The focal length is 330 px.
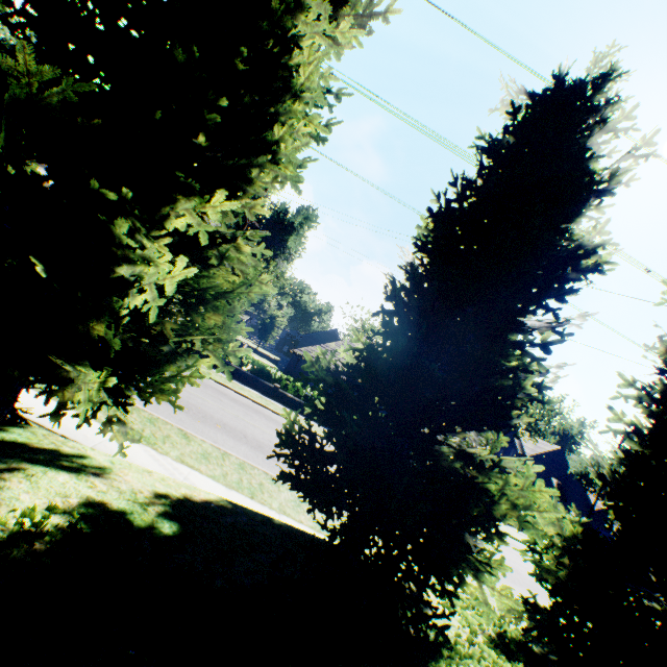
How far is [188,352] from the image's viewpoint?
5.23m

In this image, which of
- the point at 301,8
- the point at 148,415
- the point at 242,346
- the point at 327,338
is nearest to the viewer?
the point at 301,8

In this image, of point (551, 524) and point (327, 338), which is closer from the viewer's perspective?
point (551, 524)

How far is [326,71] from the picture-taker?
527 centimetres

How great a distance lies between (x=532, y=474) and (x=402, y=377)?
6.01 feet

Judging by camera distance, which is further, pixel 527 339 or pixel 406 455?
pixel 406 455

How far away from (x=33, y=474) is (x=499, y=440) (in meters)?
6.77

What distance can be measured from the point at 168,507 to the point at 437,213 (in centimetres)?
551

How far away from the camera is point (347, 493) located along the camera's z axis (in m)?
4.37

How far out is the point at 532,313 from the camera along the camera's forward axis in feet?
14.2

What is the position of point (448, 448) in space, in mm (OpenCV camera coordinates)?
(1825, 1825, 5285)

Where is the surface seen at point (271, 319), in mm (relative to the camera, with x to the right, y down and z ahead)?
(-9785, -2220, 52625)

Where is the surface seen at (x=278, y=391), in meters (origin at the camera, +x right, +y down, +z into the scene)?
(-3.59, 3.80, 21.89)

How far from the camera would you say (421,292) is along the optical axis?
5016 millimetres

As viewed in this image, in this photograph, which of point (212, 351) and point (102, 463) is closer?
point (102, 463)

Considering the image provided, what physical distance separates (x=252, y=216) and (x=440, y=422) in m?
4.22

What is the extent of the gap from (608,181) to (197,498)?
281 inches

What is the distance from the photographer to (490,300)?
427cm

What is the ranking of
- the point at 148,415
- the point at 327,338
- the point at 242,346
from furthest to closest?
1. the point at 327,338
2. the point at 242,346
3. the point at 148,415

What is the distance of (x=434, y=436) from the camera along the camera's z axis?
14.8 feet

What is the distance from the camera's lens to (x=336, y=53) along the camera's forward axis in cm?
466

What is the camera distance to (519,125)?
4.97 meters

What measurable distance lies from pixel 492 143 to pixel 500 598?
6405 millimetres
